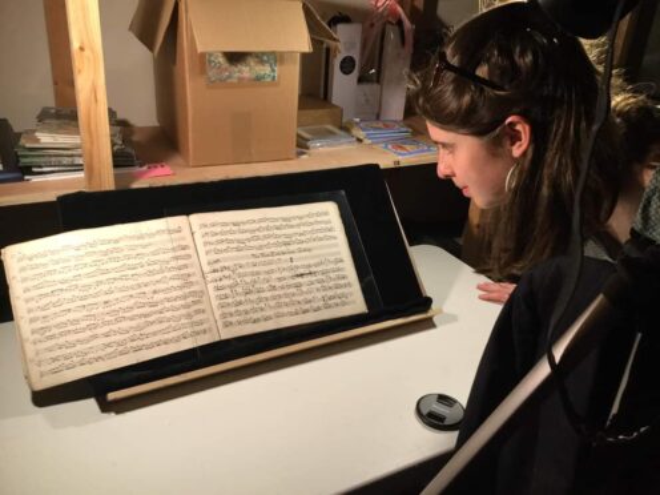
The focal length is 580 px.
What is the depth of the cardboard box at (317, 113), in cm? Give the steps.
Edges: (297, 111), (342, 111)
Real size ~ 12.8 cm
Apparent size = 342 - 297 = 45 px
Distance = focal length * real size / apparent size = 580 * 12.8 / 45 = 165.0 cm
